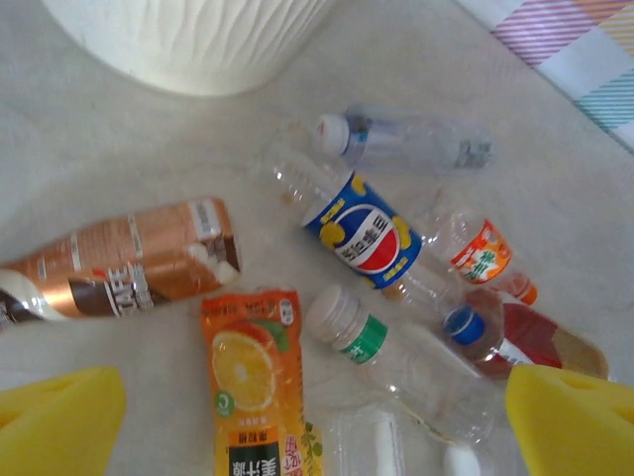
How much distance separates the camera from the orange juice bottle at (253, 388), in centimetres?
22.0

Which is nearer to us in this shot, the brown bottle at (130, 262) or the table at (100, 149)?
brown bottle

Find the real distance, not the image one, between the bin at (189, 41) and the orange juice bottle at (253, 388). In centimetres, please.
21.1

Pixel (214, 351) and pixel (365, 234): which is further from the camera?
pixel (365, 234)

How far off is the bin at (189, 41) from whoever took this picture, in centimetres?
23.8

